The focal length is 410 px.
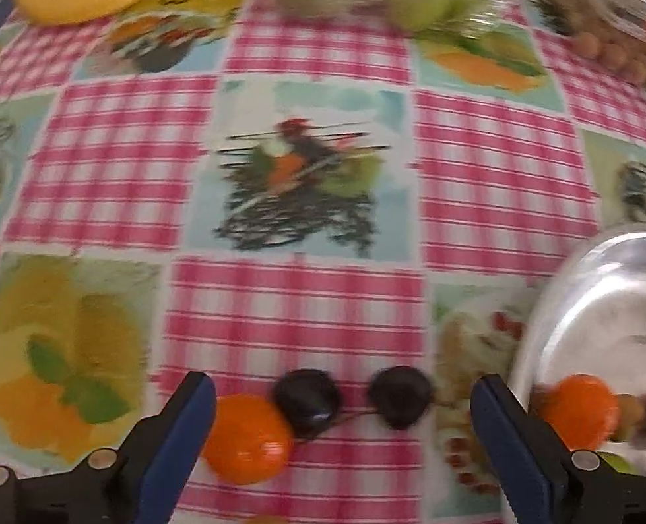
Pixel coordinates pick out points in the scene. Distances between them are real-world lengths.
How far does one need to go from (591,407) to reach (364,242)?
0.138 metres

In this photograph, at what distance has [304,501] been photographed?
0.158 meters

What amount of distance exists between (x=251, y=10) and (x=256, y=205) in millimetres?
184

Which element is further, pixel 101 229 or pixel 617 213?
pixel 617 213

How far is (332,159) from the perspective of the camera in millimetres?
222

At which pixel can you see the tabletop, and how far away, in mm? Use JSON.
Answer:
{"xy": [307, 66], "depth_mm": 246}

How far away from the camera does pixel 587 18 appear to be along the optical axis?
28.1 cm

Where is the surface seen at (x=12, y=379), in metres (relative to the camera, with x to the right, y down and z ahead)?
(-0.171, 0.063, 0.168)

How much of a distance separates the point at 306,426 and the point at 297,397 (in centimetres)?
1.3

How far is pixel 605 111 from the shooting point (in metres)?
0.254

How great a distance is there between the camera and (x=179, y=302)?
0.622ft

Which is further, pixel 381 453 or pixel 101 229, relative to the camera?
pixel 101 229

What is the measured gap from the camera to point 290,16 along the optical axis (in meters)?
0.271

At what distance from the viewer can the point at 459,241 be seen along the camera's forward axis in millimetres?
208

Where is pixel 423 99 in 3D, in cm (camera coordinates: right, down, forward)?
(6.4, -10.5, 24.2)

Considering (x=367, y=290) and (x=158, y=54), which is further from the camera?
(x=158, y=54)

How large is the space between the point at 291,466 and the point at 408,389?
6.3 centimetres

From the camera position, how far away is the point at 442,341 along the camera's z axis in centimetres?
18.8
